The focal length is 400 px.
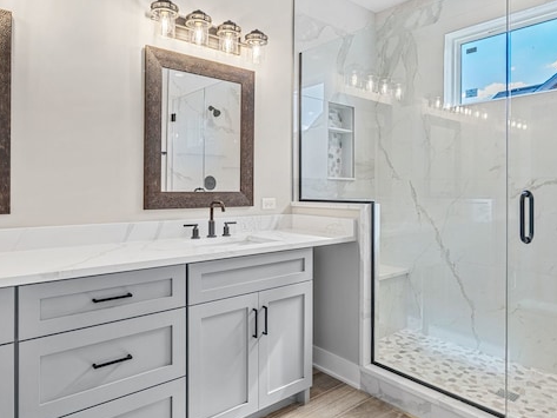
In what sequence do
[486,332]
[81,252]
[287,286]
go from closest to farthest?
[81,252], [287,286], [486,332]

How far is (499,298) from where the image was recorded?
98.4 inches

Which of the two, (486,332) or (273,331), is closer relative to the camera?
(273,331)

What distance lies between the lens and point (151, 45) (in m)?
2.13

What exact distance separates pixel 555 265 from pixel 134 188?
94.7 inches

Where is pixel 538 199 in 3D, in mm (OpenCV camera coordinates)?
(1483, -54, 2293)

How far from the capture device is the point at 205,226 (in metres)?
2.39

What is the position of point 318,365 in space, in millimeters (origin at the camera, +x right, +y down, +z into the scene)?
(266, 1048, 2673)

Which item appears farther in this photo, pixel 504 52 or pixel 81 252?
pixel 504 52

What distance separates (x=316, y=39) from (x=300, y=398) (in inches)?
97.1

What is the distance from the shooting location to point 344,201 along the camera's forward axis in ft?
8.43

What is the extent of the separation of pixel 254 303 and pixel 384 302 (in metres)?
1.03

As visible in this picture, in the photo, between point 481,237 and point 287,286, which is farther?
point 481,237

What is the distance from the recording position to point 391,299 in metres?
2.63

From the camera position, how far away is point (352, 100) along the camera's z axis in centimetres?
306

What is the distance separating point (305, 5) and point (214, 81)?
1062 mm

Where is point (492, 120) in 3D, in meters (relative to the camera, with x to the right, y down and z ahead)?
(1.34, -0.55, 2.51)

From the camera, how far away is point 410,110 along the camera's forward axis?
2873 millimetres

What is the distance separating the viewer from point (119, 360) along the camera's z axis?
1482 millimetres

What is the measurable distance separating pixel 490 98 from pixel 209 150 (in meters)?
1.79

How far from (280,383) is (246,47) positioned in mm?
2007

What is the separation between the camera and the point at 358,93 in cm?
309

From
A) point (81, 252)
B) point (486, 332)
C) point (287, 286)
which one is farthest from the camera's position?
point (486, 332)
